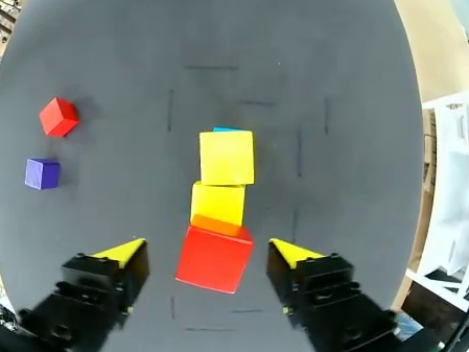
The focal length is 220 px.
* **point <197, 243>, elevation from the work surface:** 118 mm
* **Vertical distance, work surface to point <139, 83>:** 0 mm
